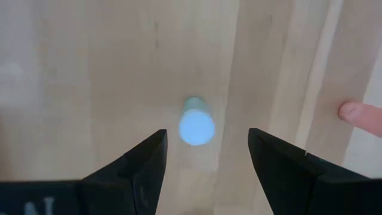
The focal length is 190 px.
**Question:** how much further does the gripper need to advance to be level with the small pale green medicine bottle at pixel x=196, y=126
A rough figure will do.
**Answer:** about 3 centimeters

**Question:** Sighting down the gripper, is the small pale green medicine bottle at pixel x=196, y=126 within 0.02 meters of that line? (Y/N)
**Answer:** Y

